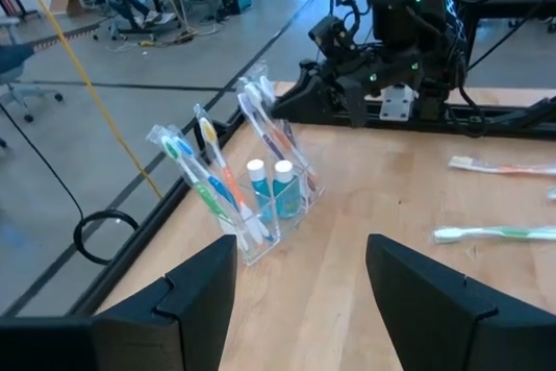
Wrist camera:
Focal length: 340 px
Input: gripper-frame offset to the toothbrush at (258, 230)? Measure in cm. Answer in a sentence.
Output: Move the gripper 2.5 cm left, 15.2 cm down and 30.5 cm forward.
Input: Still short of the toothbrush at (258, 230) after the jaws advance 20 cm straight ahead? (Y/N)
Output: Y
